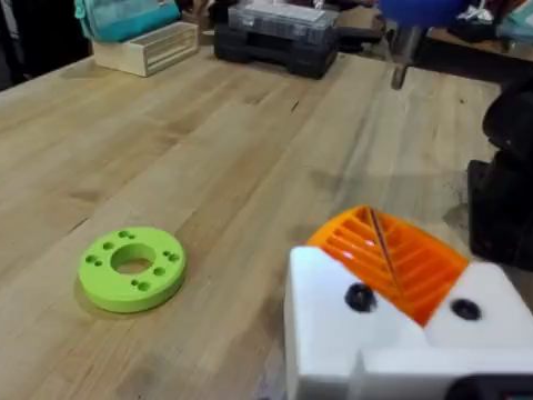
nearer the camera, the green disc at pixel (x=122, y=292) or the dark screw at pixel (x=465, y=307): The dark screw
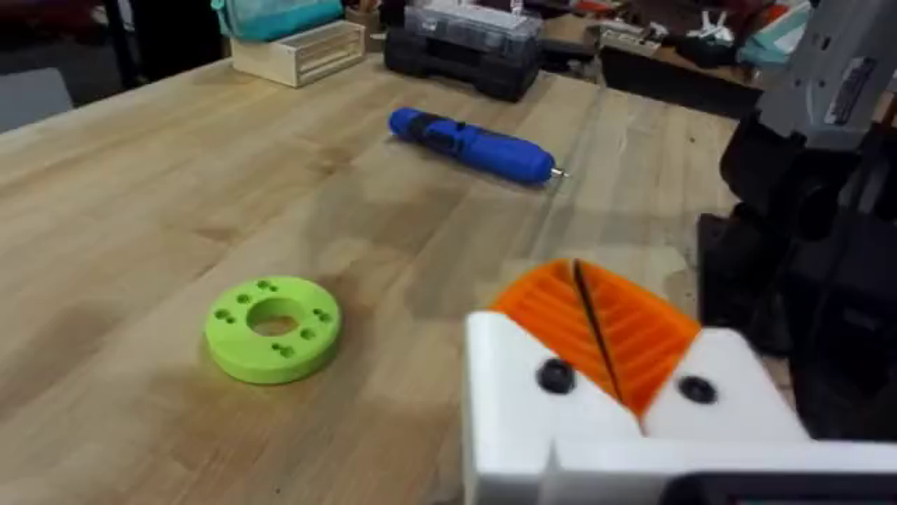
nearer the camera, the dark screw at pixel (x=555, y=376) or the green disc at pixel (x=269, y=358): The dark screw
